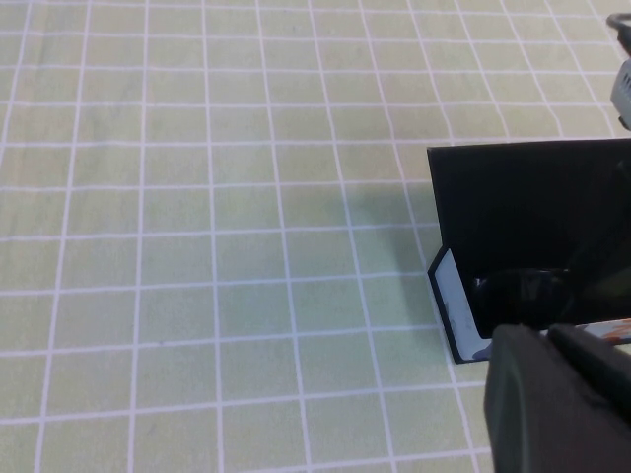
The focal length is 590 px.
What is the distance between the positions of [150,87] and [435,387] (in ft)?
1.029

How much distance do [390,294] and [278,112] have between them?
177 millimetres

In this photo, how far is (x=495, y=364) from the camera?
0.103m

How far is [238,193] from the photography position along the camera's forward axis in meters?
0.427

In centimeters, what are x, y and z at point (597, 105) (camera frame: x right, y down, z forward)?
(24.6, -11.9, 51.6)

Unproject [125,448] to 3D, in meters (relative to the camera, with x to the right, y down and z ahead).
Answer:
(-0.101, 0.111, 0.326)

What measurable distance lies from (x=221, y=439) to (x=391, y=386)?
10.5cm

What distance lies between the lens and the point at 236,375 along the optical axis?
355 mm

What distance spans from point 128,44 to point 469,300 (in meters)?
0.346

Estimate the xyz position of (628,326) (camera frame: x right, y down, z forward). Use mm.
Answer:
(193, 50, 365)

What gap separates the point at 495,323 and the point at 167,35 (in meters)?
0.356

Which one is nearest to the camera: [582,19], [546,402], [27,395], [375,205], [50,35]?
[546,402]

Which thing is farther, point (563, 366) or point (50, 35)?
point (50, 35)

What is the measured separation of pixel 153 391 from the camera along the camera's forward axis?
1.130ft

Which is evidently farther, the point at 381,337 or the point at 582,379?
the point at 381,337

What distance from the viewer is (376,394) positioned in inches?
14.08

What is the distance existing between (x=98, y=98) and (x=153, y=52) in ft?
0.216

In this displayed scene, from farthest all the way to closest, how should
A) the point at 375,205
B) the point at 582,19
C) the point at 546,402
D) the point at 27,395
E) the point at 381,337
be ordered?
the point at 582,19 > the point at 375,205 > the point at 381,337 > the point at 27,395 > the point at 546,402

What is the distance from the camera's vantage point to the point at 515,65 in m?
0.532

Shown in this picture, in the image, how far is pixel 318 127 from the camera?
0.470 metres

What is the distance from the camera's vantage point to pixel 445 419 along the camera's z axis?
35.4 cm

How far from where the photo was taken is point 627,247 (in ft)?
1.116
